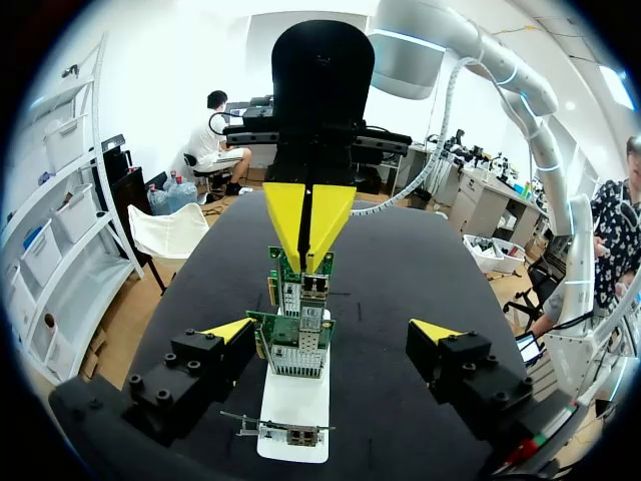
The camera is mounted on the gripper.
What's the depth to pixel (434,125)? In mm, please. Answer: Roughly 2288 millimeters
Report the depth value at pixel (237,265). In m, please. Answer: Roughly 0.378 meters
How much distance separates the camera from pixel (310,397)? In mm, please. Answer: Roughly 208 millimeters
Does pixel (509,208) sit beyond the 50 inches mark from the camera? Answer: Yes
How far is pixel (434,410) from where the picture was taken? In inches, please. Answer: Roughly 7.7 inches
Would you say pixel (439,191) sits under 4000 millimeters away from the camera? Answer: Yes
